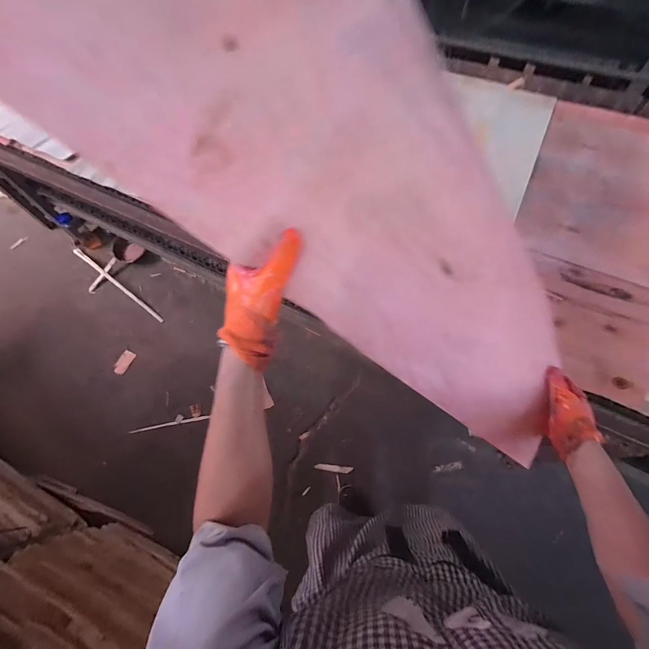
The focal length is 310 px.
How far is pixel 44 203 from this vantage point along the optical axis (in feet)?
5.738

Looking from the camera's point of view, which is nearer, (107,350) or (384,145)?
(384,145)

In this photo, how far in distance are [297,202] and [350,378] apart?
1.219 m

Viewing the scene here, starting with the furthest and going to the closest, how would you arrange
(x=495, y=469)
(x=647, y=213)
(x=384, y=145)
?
(x=495, y=469), (x=647, y=213), (x=384, y=145)

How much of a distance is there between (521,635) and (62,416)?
1946 mm

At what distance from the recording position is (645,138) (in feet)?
3.709

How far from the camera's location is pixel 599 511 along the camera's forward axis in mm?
464

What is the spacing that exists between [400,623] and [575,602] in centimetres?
136.9

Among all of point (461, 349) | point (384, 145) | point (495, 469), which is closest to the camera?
point (384, 145)

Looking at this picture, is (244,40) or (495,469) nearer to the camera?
(244,40)

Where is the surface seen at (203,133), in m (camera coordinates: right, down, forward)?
(-0.127, -0.200, 0.325)

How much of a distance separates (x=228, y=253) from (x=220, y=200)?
0.056 metres

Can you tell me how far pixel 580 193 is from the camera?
1175 mm

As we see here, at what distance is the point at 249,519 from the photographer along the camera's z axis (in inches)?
14.19

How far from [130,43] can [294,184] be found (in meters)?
0.205

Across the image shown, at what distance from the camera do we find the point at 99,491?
57.72 inches

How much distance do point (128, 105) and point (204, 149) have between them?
0.079m

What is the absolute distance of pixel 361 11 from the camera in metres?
0.440

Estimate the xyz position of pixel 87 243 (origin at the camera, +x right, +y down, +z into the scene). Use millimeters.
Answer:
(-1534, -524, 2003)

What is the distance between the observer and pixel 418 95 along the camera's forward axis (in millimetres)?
494

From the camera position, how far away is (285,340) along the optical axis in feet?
4.905

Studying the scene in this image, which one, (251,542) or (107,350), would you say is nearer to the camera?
(251,542)

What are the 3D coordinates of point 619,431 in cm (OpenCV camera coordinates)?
(81.8, 29.8, 85.9)
